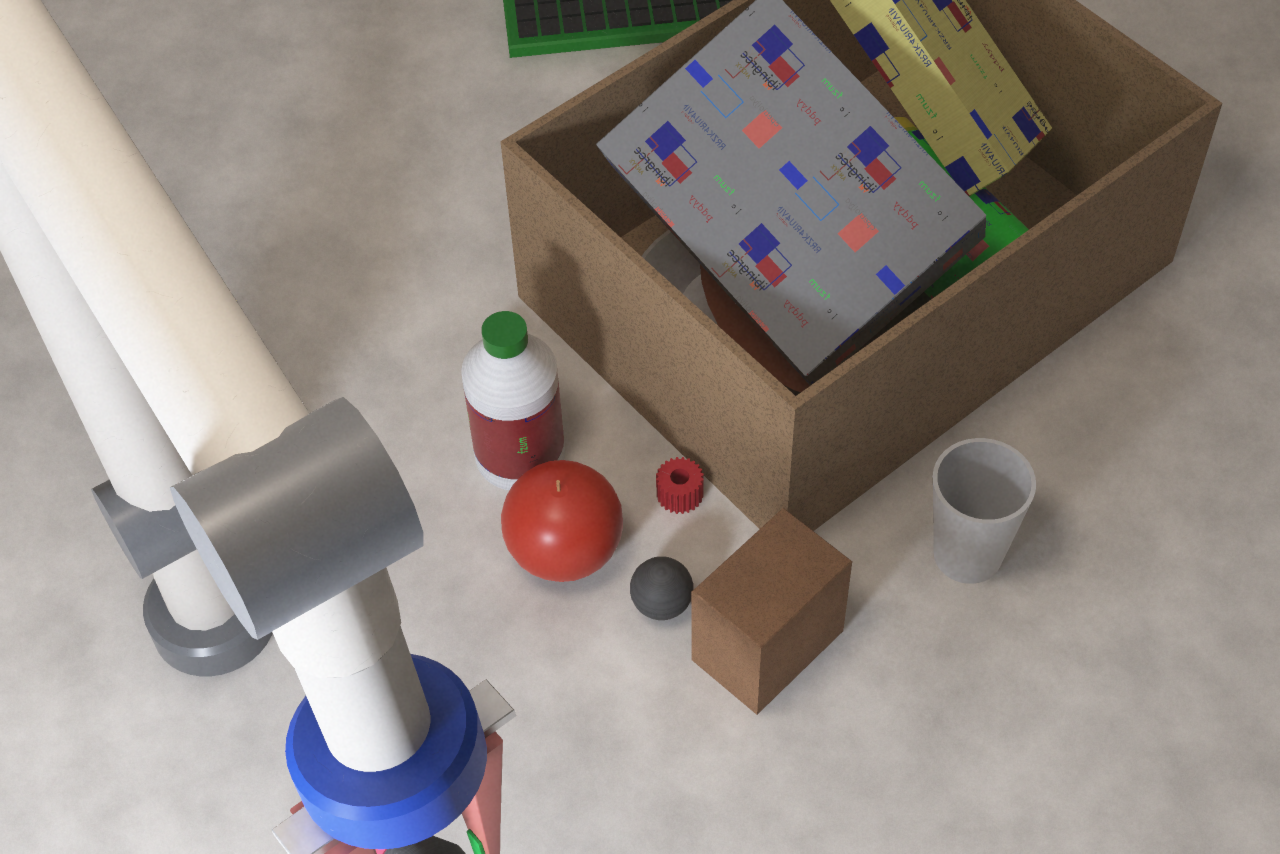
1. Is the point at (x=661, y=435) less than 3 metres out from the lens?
Yep
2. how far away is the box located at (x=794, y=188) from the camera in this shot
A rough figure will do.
1.3 metres
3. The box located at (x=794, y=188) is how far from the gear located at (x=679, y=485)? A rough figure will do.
0.2 metres
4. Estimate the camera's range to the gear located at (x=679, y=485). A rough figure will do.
1.3 metres
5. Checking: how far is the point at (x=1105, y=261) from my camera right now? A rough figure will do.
1.4 metres
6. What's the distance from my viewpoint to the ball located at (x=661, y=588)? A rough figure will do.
1.3 metres
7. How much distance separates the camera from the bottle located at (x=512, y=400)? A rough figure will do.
1.3 metres
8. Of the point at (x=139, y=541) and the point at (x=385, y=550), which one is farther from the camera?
The point at (x=139, y=541)
